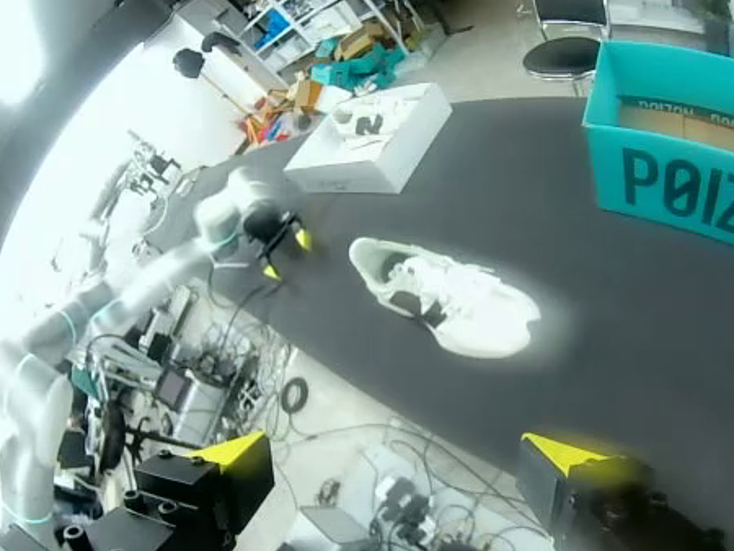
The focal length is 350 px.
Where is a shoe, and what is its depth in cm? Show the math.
Location: (473, 315)
Edges: (424, 325), (456, 262)
Size in pixels = sqrt((456 - 424)^2 + (325 - 262)^2) = 71 px
True size: about 8.9 cm
Depth = focal length * true size / size in pixels = 350 * 8.9 / 71 = 43.9 cm
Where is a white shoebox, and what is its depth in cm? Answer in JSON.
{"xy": [322, 155], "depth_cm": 90.7}
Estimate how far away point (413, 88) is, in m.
0.699
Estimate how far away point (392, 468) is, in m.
1.163
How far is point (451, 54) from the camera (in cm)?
259.6
